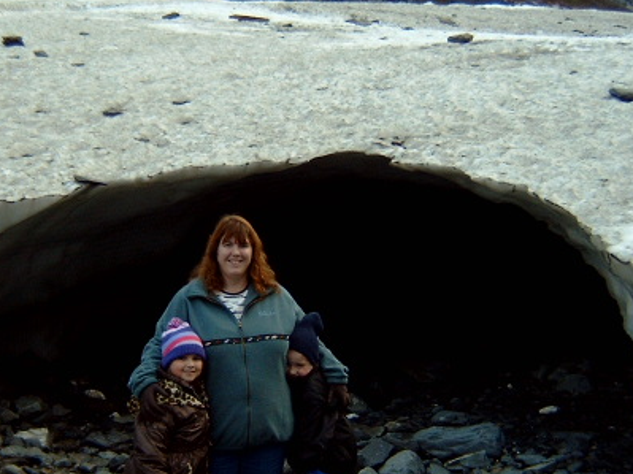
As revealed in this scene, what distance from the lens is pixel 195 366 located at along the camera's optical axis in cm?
272

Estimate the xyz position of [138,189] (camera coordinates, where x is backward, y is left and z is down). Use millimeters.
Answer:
(-4460, 839, -225)

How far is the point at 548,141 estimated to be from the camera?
4.75m

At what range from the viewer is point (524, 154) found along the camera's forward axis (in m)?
4.60

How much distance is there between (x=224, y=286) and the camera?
9.48 feet

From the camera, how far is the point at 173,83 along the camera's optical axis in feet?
18.2

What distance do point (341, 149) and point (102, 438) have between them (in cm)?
183

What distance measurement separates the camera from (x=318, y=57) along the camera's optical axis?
626cm

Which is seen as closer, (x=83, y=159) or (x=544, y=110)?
(x=83, y=159)

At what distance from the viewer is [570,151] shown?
15.2ft

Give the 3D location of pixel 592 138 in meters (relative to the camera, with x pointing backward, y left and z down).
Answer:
(-4.79, -1.34, -0.48)

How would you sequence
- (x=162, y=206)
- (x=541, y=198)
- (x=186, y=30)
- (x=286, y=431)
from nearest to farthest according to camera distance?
(x=286, y=431)
(x=541, y=198)
(x=162, y=206)
(x=186, y=30)

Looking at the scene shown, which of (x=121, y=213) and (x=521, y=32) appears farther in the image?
(x=521, y=32)

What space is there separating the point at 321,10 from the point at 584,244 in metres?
4.89

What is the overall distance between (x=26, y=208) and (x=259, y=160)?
3.71 ft

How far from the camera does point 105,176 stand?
428 cm

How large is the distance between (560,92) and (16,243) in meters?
3.08

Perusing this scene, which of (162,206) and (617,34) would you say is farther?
(617,34)

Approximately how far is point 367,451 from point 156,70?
2696 millimetres

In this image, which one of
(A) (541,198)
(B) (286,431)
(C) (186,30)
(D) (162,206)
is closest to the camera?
(B) (286,431)

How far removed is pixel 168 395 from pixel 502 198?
2300 millimetres

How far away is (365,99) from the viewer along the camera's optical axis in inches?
211

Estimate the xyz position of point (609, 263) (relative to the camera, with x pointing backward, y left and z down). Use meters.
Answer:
(-3.85, -1.15, 0.11)
